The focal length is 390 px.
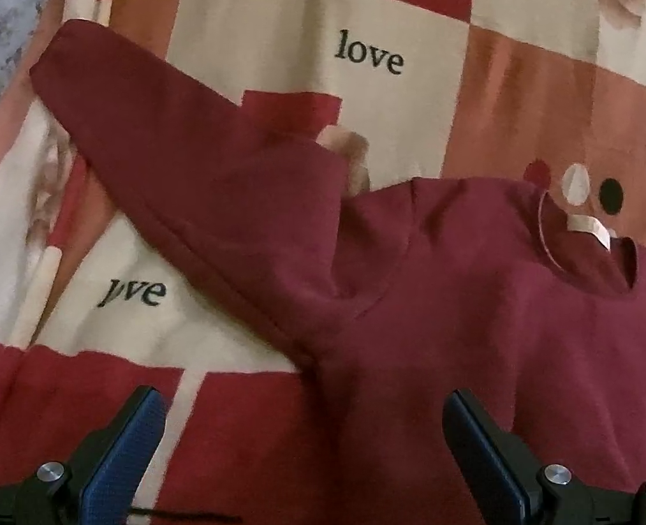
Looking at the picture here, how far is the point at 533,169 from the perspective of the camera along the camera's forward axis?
0.991 feet

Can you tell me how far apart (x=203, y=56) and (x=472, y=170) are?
24.5 cm

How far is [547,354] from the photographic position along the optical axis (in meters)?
0.188

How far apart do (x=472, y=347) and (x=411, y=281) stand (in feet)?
0.207

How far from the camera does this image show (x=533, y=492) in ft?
0.205

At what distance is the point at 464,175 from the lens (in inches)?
12.19

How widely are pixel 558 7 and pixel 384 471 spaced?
1.273 ft

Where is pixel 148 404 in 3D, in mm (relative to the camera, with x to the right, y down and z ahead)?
(-48, 39, 96)

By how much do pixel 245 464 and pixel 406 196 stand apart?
0.725 feet

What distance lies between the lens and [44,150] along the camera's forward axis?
0.276 m

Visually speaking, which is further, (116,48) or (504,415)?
(116,48)

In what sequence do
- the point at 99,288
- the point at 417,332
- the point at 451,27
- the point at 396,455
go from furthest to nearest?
1. the point at 451,27
2. the point at 99,288
3. the point at 417,332
4. the point at 396,455

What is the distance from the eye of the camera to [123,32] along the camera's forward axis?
0.288m

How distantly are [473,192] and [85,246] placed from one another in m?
0.302

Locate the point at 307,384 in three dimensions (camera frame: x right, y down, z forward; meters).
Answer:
(-0.007, 0.059, 0.184)

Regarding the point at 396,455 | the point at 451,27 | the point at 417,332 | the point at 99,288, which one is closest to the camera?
the point at 396,455

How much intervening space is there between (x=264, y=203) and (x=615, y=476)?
9.97 inches

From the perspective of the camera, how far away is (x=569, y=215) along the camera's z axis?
0.295m

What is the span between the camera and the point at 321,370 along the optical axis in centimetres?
17.9

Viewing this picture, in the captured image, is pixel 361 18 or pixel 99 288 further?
pixel 361 18

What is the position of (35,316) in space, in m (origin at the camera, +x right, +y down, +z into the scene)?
(-0.192, 0.032, 0.210)

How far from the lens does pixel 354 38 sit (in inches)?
11.20
